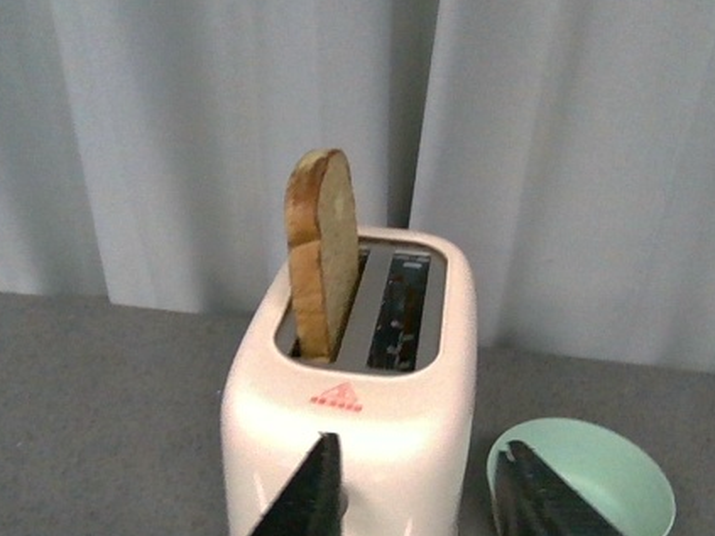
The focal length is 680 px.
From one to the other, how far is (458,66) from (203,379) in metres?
0.335

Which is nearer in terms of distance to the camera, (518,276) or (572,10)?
(572,10)

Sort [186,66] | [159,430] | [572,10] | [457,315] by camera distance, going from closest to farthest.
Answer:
[457,315]
[572,10]
[159,430]
[186,66]

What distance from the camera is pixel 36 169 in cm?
64.8

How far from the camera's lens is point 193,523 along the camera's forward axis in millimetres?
449

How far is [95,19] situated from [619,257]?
0.470 metres

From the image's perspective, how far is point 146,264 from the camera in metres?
0.664

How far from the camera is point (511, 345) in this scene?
2.155 ft

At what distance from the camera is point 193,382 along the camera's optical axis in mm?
588

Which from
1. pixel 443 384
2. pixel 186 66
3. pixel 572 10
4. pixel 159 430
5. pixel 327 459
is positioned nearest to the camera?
pixel 327 459

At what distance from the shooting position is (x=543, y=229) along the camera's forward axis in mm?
586

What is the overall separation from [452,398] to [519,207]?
0.971 ft

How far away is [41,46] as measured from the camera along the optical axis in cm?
58.2

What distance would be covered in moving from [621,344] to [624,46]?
0.270 m

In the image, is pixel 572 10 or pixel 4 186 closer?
pixel 572 10

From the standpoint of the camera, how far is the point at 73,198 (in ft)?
2.158

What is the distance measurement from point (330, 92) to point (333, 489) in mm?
480

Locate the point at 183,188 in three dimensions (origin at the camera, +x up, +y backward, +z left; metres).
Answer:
(0.072, -0.624, 0.159)

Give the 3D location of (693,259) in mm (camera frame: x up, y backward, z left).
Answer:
(7, -578, -288)

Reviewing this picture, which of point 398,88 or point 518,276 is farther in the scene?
point 518,276

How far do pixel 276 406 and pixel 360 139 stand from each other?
0.979 ft

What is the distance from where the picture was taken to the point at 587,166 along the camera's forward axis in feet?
1.805

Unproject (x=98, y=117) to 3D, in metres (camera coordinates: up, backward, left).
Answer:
(0.129, -0.588, 0.222)
